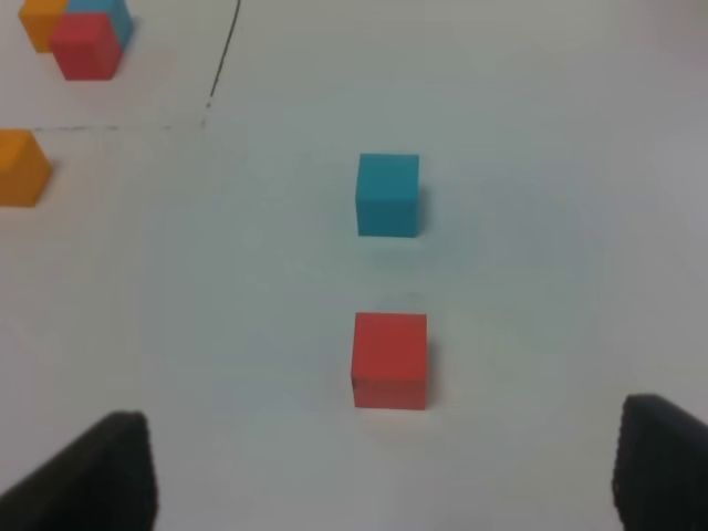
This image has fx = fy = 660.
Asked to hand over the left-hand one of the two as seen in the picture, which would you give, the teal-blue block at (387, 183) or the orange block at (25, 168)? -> the orange block
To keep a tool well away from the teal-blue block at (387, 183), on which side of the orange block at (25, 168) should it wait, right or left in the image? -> left
